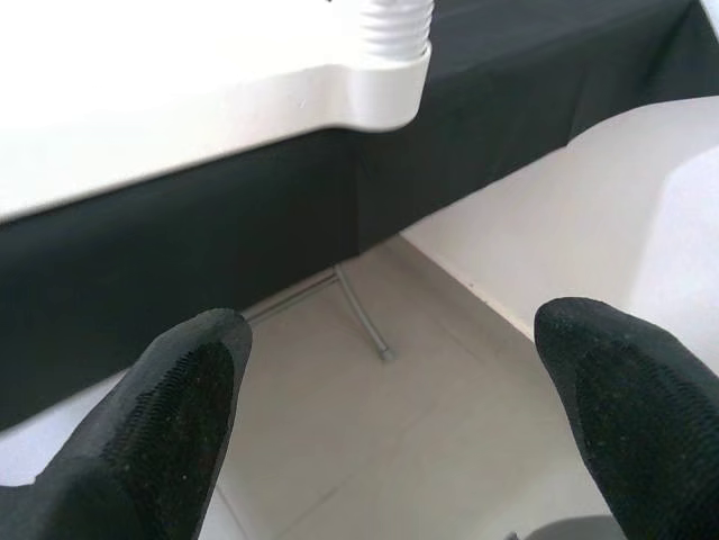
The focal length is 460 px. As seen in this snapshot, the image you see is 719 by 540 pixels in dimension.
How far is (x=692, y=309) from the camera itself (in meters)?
0.66

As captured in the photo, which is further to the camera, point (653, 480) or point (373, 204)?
point (373, 204)

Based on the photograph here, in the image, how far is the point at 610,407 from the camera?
7.6 cm

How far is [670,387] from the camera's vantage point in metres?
0.07

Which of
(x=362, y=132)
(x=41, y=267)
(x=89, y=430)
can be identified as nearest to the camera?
(x=89, y=430)

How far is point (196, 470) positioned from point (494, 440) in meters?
0.90

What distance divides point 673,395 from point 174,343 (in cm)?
7.7

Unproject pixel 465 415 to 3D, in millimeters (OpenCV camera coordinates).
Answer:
(190, 291, 902)

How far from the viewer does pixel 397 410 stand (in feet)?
2.98

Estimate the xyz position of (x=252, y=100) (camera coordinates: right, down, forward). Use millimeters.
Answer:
(-54, -76, 211)

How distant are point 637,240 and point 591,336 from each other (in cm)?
69.3

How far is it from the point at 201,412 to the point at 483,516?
865mm

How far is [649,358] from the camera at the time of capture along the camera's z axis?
7.0 cm

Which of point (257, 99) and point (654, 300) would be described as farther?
point (654, 300)

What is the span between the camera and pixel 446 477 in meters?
0.84

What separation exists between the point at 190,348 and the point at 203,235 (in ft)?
0.54

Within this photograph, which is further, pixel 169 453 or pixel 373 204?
pixel 373 204

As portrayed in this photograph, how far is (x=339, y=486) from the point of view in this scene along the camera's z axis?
82.8 centimetres

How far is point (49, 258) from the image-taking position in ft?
0.62

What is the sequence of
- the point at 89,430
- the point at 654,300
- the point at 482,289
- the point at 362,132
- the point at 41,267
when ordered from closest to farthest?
the point at 89,430
the point at 41,267
the point at 362,132
the point at 654,300
the point at 482,289

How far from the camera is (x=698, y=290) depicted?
63.7cm

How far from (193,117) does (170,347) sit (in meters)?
0.15

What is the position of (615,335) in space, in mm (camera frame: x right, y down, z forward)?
(42, 12, 78)
